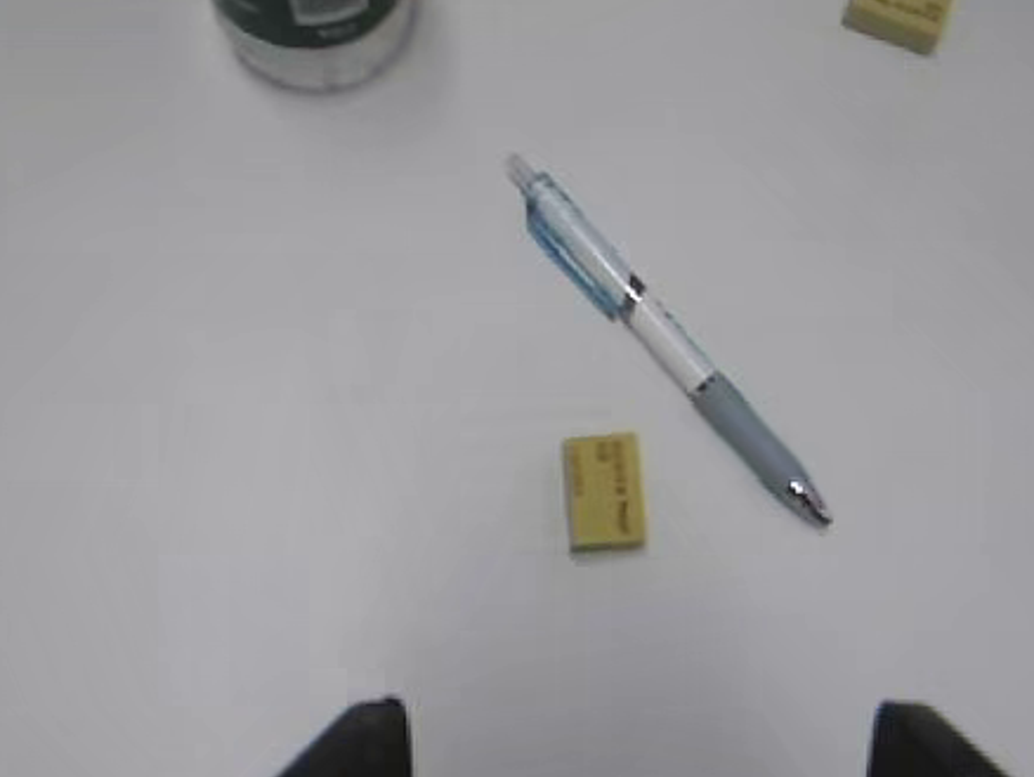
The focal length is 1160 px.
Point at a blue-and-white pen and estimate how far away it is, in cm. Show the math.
Position in the image: (664, 341)
Edges: (508, 168), (821, 528)
Size in pixels = √((821 - 508)² + (528 - 168)²) = 477 px
Real size ≈ 14.6 cm
Distance = focal length · real size / size in pixels = 1160 · 14.6 / 477 = 35.5 cm
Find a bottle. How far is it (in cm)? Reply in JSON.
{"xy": [308, 3], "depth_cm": 32.2}
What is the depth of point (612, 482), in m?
0.326
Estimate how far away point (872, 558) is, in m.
0.341
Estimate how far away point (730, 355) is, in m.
0.354
